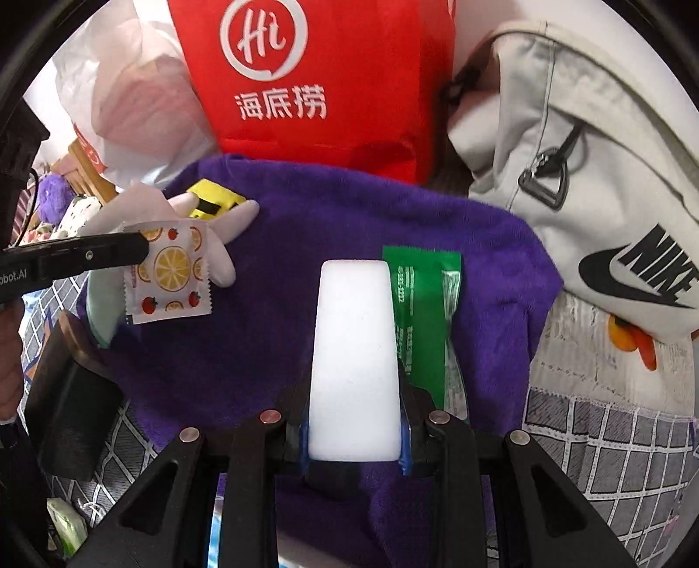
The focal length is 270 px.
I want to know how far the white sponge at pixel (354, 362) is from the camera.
9.0 centimetres
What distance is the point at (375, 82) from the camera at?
13.1 centimetres
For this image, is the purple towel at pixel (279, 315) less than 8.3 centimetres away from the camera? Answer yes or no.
no
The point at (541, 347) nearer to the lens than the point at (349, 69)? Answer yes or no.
no
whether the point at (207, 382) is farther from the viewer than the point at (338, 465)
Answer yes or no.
yes
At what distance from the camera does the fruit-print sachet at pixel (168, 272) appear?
13.6 centimetres
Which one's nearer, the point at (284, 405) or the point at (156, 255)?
the point at (284, 405)
